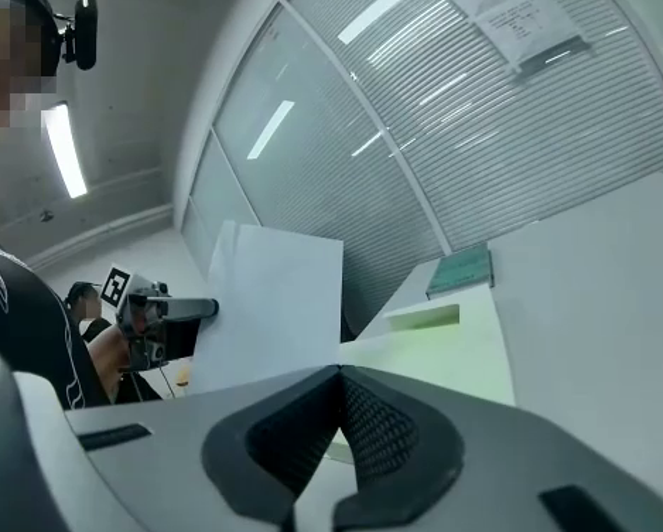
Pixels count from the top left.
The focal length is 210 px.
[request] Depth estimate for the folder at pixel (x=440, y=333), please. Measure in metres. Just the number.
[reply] 0.387
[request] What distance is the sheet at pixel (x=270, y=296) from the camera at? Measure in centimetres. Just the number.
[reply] 30.6
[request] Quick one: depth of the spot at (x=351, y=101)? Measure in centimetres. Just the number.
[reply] 80.8
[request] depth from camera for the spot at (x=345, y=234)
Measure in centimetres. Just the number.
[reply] 113.5
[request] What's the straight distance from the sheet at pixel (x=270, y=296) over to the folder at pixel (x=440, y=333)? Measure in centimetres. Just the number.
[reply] 33.0
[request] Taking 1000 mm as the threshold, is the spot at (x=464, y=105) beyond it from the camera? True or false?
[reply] false
